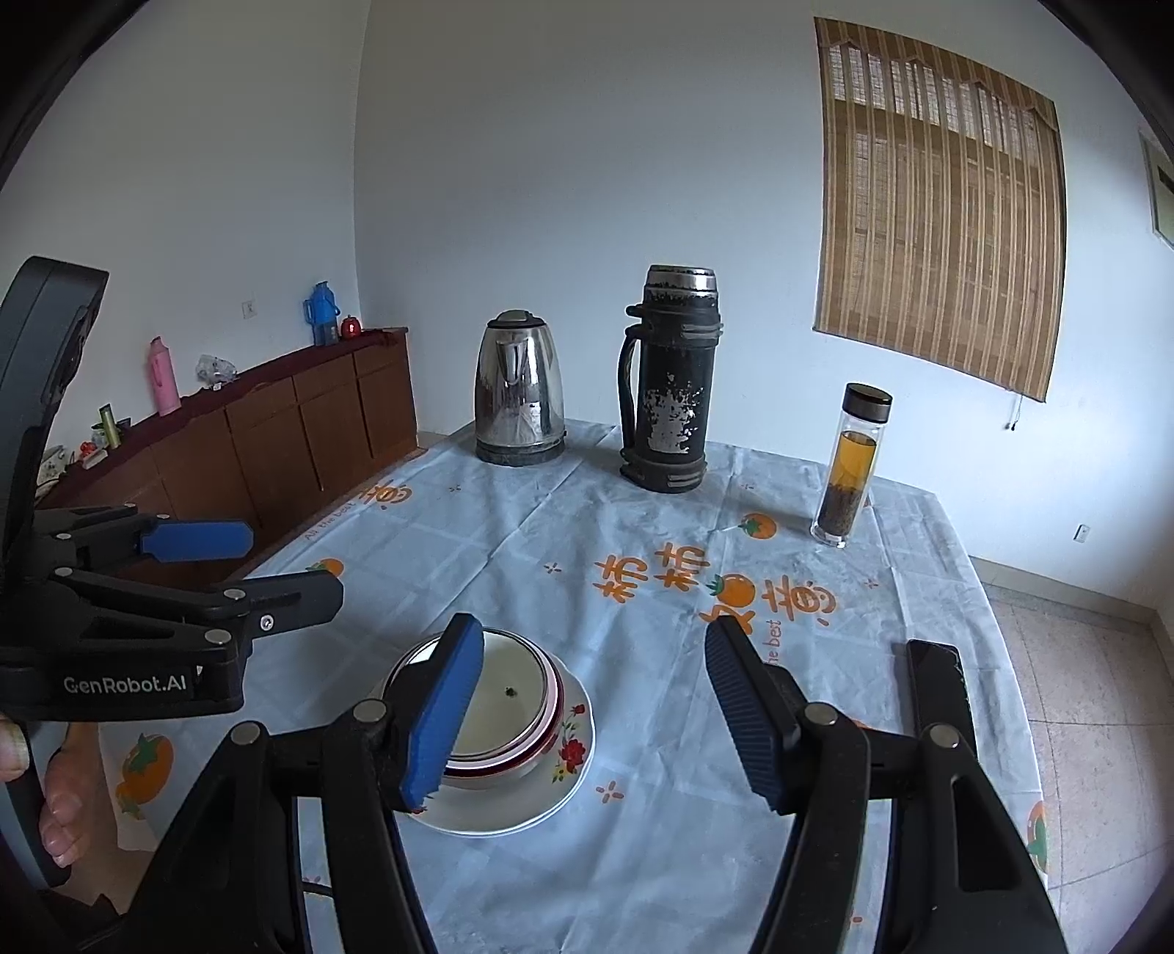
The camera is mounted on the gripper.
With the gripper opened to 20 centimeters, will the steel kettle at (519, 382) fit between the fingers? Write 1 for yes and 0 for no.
1
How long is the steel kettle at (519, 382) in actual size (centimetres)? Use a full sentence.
Tip to tip, the steel kettle at (519, 382) measures about 25.9 centimeters.
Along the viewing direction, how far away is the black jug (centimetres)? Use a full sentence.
The image puts the black jug at a depth of 55.2 centimeters.
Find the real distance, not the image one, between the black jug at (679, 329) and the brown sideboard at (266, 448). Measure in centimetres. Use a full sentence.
The direct distance between the black jug at (679, 329) and the brown sideboard at (266, 448) works out to 199.1 centimeters.
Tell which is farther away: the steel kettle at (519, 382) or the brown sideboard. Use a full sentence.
Of the two, the steel kettle at (519, 382) and the brown sideboard, the farther is the brown sideboard.
